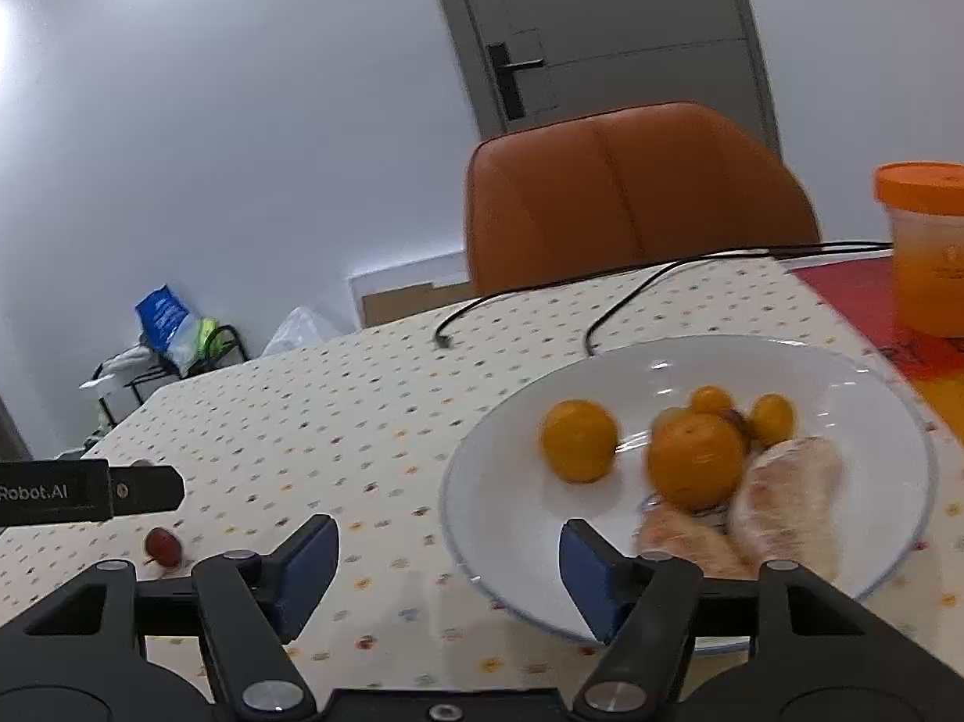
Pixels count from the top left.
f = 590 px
Scanning upward from the bottom edge of the image, which of the orange near [578, 431] or the red fruit near [162, 544] do you hit last?
The orange.
With only rightward moves allowed in the camera's view, which of the orange-lidded jar or the orange near [578, 431] should be moved to close the gap between them?
The orange.
Horizontally speaking, is the orange near [578, 431] between the orange-lidded jar and the left edge of the image?
Yes.
